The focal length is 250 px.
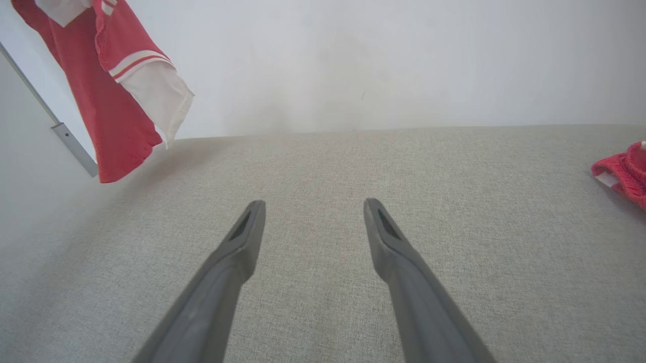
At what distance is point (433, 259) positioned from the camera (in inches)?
8.20

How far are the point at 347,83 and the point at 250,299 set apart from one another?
1.729 ft

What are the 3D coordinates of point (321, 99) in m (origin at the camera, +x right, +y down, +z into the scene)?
(0.002, -0.208, 0.639)

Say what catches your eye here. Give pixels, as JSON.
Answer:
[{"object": "garment", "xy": [116, 100]}]

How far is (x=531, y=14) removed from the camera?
42.9 centimetres

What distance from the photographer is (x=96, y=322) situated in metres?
0.224

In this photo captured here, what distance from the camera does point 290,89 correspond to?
643 millimetres

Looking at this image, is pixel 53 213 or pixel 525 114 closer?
pixel 53 213

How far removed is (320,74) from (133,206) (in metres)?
0.474

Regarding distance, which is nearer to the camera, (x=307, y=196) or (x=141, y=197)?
(x=307, y=196)

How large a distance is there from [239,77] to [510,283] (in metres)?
0.697

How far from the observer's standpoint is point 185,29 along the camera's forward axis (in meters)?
0.617

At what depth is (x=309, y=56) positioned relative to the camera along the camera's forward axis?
0.581 metres

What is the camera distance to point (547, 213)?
224mm

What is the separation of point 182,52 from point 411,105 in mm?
621

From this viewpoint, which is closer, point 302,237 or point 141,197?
point 302,237

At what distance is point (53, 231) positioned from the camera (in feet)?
1.132

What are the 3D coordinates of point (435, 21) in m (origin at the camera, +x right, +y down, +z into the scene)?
(0.228, -0.314, 0.477)
